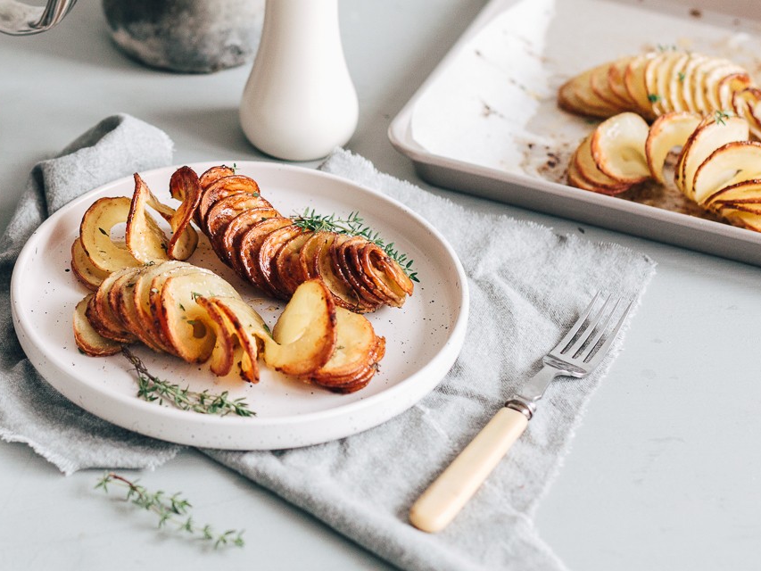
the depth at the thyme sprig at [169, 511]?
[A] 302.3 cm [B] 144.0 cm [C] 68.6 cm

[C] 68.6 cm

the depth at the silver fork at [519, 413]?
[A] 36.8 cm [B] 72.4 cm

[B] 72.4 cm

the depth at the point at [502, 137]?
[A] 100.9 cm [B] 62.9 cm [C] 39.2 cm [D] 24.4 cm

[A] 100.9 cm

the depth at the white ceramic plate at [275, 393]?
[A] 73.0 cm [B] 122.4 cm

[A] 73.0 cm

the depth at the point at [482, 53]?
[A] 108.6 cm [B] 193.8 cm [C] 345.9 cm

[A] 108.6 cm

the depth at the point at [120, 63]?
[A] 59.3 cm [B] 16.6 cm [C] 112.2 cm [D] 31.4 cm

[C] 112.2 cm

